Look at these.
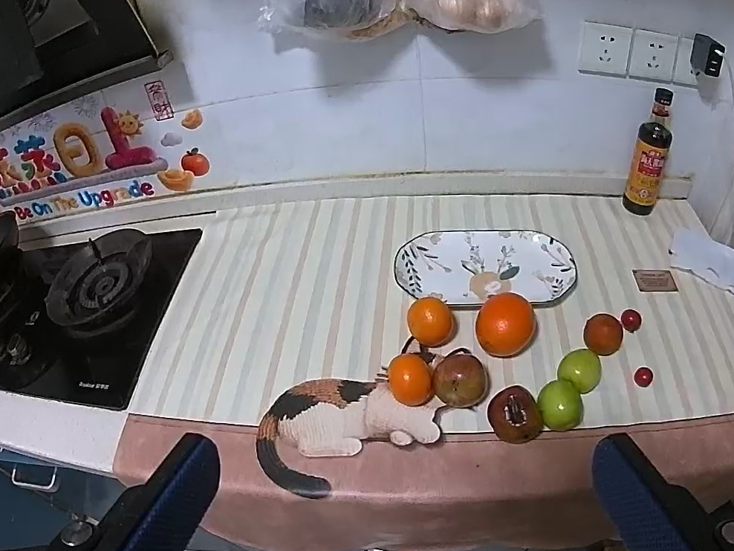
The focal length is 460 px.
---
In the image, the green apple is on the right.
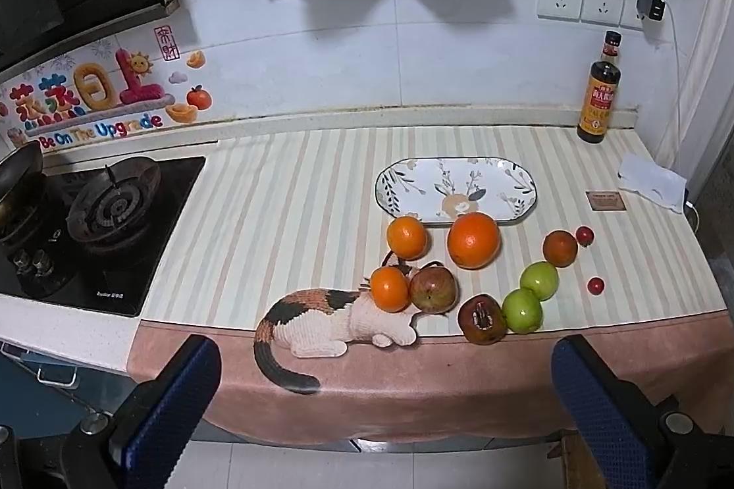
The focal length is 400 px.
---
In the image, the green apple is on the right.
